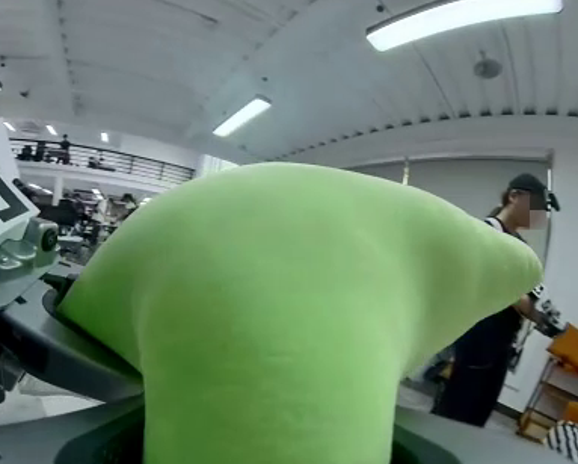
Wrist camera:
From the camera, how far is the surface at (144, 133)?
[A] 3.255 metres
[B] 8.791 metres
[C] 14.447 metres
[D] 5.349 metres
A
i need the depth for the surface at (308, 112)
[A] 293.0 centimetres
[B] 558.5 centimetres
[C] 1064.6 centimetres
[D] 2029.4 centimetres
A
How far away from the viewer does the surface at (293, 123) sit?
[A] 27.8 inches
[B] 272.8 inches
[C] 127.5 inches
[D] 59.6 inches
C
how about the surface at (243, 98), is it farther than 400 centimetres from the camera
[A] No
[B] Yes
A
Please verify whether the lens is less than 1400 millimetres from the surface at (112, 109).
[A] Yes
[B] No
B
